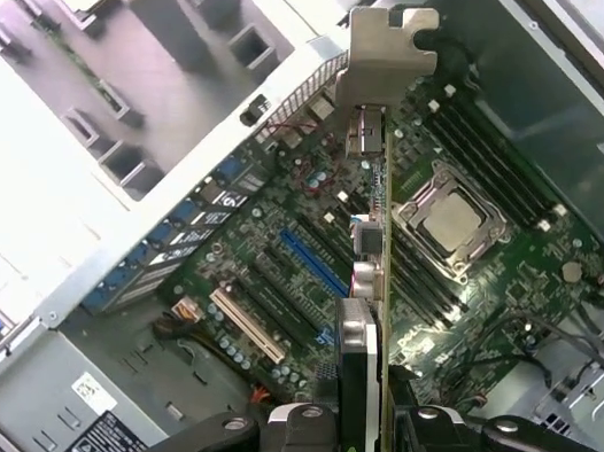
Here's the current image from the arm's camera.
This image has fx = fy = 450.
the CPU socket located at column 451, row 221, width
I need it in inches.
I'd estimate 3 inches.
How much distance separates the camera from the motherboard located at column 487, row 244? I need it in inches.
Roughly 16 inches.
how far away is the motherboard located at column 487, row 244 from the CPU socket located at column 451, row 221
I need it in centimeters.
Around 4 centimeters, point to point.
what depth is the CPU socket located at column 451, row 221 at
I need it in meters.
It's about 0.41 meters away.
